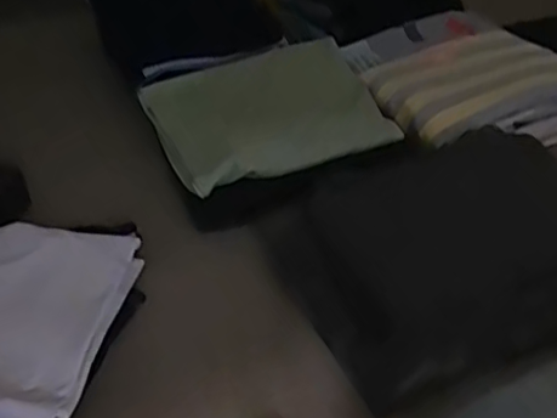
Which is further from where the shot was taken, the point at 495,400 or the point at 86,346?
the point at 86,346

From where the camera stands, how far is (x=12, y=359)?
0.567 m

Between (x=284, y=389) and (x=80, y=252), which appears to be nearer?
(x=284, y=389)

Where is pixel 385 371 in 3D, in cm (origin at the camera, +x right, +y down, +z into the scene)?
(8.4, 12.8, 54.4)

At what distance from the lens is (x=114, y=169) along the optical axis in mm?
1082

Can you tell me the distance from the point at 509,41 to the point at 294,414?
1.975ft

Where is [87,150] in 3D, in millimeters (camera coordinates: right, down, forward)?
(-287, -89, 1059)

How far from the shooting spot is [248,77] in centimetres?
84.1

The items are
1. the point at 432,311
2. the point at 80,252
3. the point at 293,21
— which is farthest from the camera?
the point at 293,21

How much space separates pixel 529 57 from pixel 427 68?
12.8cm

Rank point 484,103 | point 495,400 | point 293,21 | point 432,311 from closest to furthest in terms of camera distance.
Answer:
point 495,400
point 432,311
point 484,103
point 293,21

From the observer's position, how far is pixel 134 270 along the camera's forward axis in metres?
0.687

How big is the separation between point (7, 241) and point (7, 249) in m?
0.017

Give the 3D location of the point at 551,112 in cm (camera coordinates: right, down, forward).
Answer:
(32.5, -11.5, 81.2)

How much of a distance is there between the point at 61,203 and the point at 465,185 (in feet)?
2.118

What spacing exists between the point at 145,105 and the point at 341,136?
0.861 ft

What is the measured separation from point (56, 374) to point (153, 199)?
570 millimetres

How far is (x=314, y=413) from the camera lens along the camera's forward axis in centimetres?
53.7

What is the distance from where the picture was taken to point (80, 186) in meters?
1.087

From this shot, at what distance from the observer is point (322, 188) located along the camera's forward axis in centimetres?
70.2

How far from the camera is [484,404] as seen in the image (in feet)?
1.645

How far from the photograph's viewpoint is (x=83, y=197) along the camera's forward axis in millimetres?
1091

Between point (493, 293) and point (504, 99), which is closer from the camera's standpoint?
point (493, 293)
